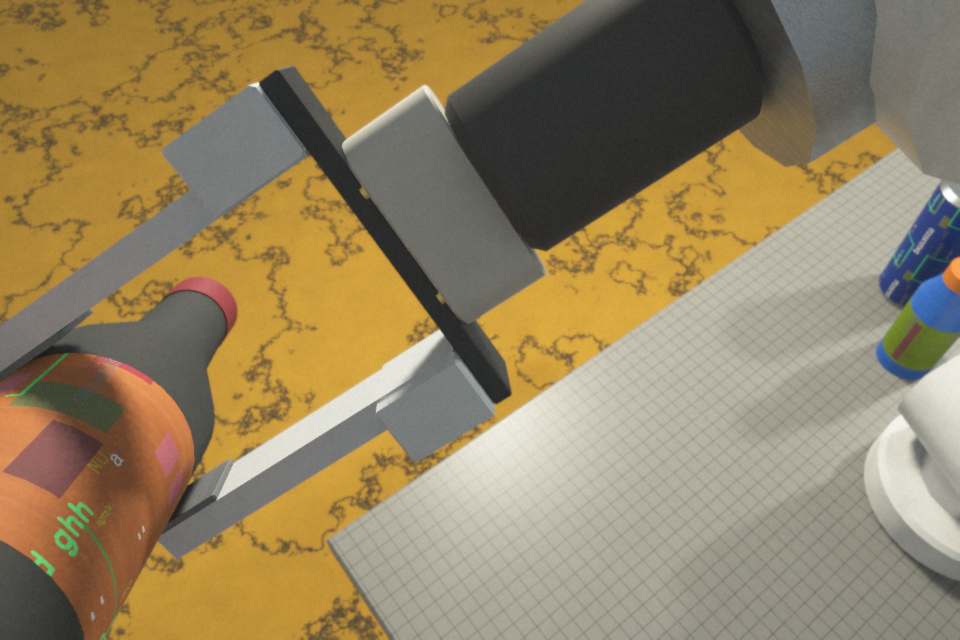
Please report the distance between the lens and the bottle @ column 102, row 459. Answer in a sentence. Along the camera's viewing axis, the bottle @ column 102, row 459 is 17.9 cm out.
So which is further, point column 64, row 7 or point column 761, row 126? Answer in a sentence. Checking point column 64, row 7 against point column 761, row 126, the farther from the camera turns out to be point column 64, row 7.
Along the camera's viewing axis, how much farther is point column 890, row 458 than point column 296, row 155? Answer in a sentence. Relative to point column 296, row 155, point column 890, row 458 is further back by 40.5 cm.
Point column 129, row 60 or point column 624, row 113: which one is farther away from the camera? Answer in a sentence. Between point column 129, row 60 and point column 624, row 113, the object deeper in the scene is point column 129, row 60.
